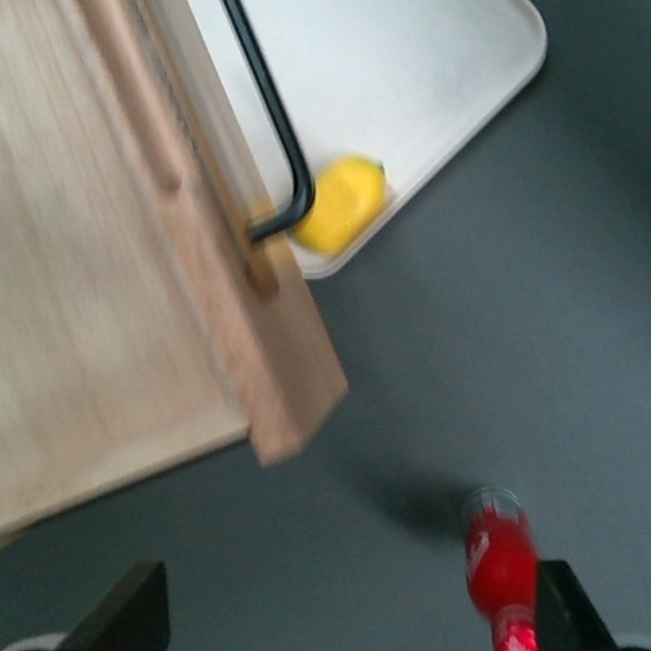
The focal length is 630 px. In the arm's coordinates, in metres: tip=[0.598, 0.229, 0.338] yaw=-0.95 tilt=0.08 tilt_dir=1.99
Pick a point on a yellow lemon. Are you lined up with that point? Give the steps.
Yellow lemon: pixel (349, 187)
Where the gripper would land: (408, 373)
Gap right in the picture ≈ -0.036 m
Gap up in the picture ≈ 0.142 m
Picture right, in the arm's axes = (cos(yaw), sin(yaw)) = (cos(-0.95), sin(-0.95)) = (0.582, -0.813)
Picture up, in the arm's axes = (-sin(yaw), cos(yaw)) = (0.813, 0.582)
Move = gap right × picture right + gap up × picture up = -0.036 × (0.582, -0.813) + 0.142 × (0.813, 0.582) = (0.094, 0.112) m
Goal = tip + move = (0.598, 0.229) + (0.094, 0.112) = (0.692, 0.341) m
Length of the move = √(0.094² + 0.112²) = 0.146 m
Lined up (within 0.02 m)? 0.146 ≥ 0.02, so no
